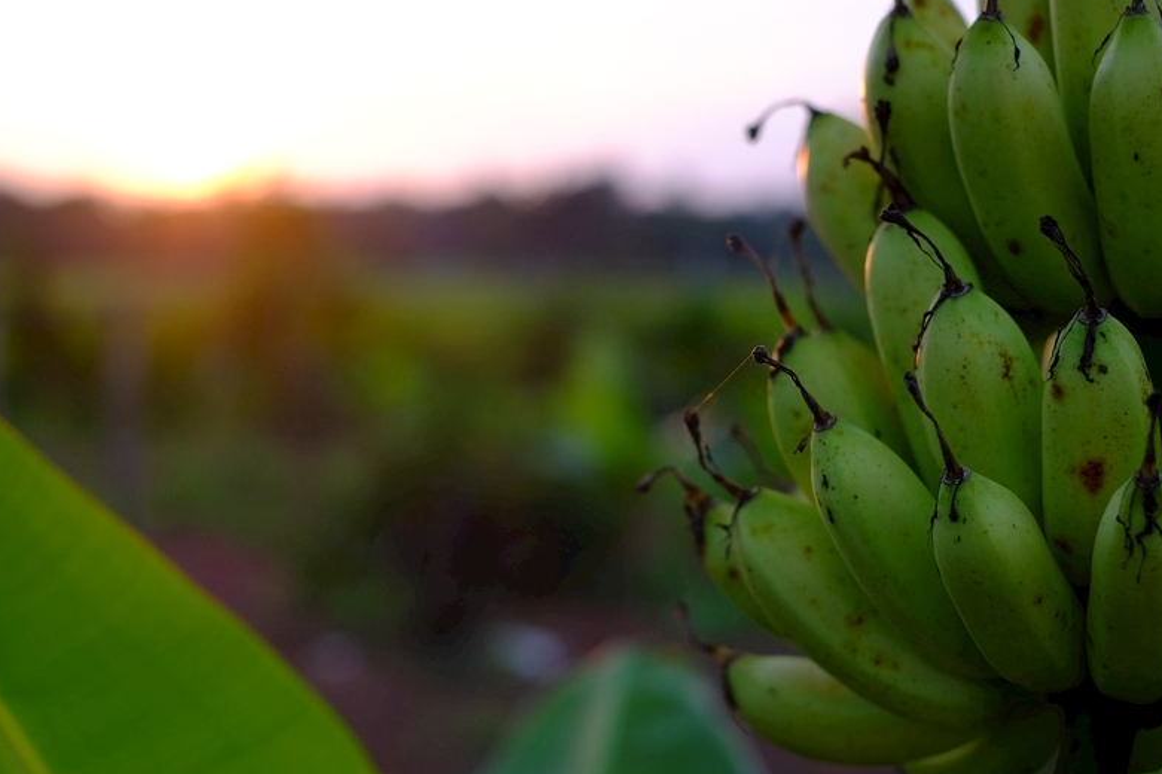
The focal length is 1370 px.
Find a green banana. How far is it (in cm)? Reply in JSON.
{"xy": [1086, 423], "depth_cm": 42.6}
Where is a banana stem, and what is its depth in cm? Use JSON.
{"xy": [949, 456], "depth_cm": 41.4}
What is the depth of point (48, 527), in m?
0.509
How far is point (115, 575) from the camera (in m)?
0.520
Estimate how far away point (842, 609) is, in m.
0.478
